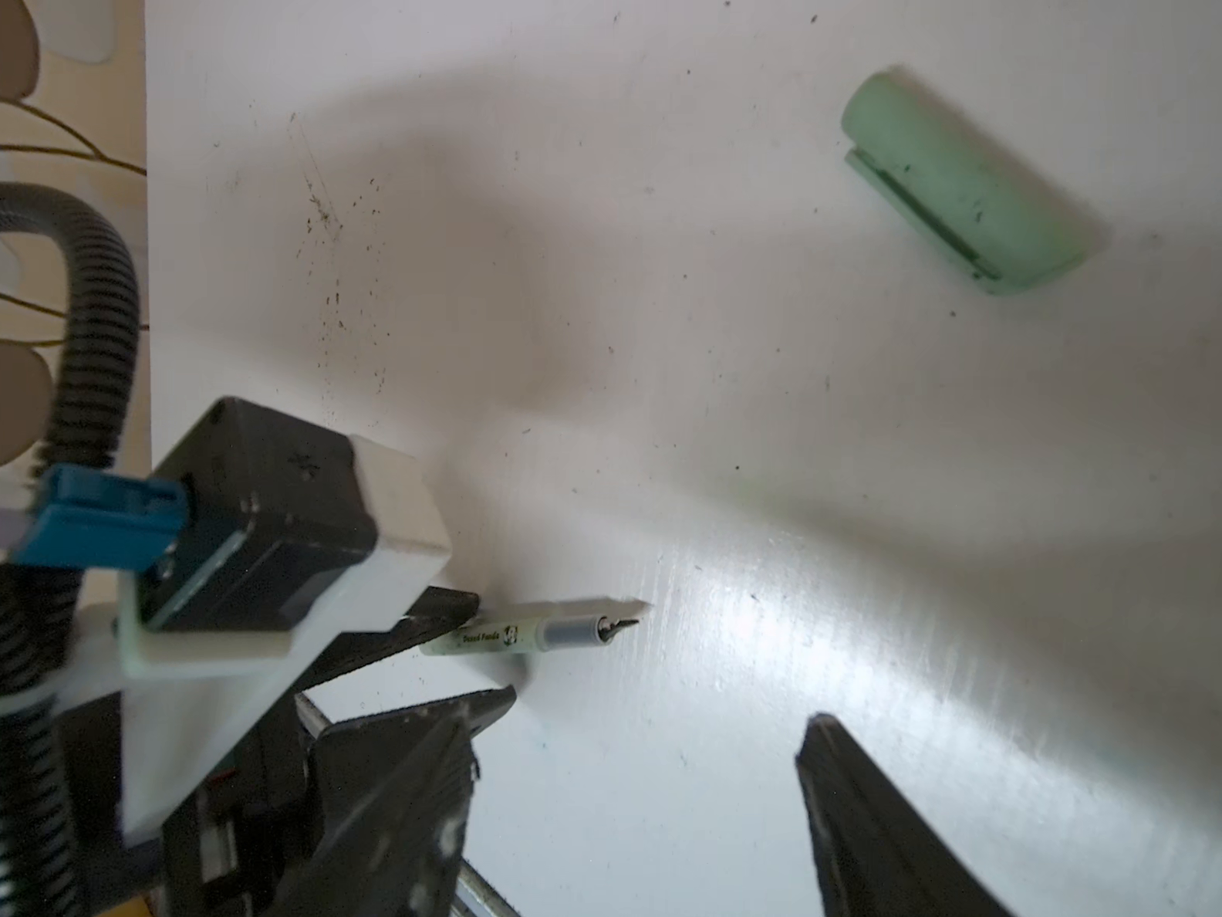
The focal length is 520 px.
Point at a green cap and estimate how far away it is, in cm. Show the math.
Location: (968, 184)
Edge pixels: (846, 106), (1067, 273)
Size in the image = sqrt((1067 - 846)**2 + (273 - 106)**2) = 277 px
True size ~ 5.9 cm
Depth = focal length * true size / size in the image = 520 * 5.9 / 277 = 11.1 cm
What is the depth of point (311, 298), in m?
0.293
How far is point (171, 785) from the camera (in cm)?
12.2
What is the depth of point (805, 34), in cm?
13.3
